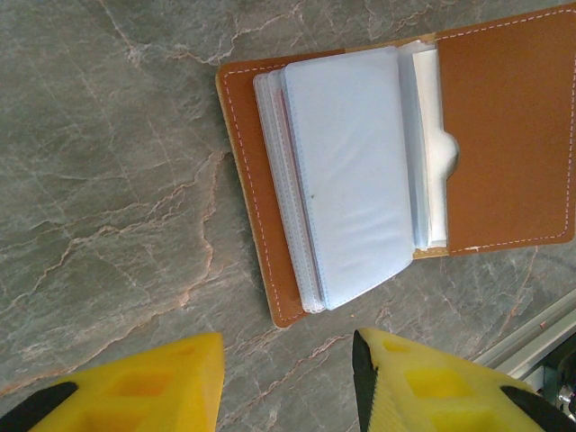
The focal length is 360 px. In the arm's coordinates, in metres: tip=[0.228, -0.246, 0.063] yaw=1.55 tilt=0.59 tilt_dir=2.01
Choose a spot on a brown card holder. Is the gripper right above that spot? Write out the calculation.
Brown card holder: pixel (507, 69)
Spot straight below the gripper: (219, 283)
Gap right in the image ≈ 0.119 m
Gap up in the image ≈ 0.081 m
Image right, in the arm's axes = (cos(yaw), sin(yaw)) = (cos(1.55), sin(1.55)) = (0.021, 1.000)
Image up, in the arm's axes = (-sin(yaw), cos(yaw)) = (-1.000, 0.021)
Move = gap right × image right + gap up × image up = 0.119 × (0.021, 1.000) + 0.081 × (-1.000, 0.021) = (-0.079, 0.121) m
New position = tip + move = (0.228, -0.246) + (-0.079, 0.121) = (0.149, -0.125) m
Distance to move = √((-0.079)² + 0.121²) = 0.145 m
Lined up (within 0.02 m)? 0.145 ≥ 0.02, so no
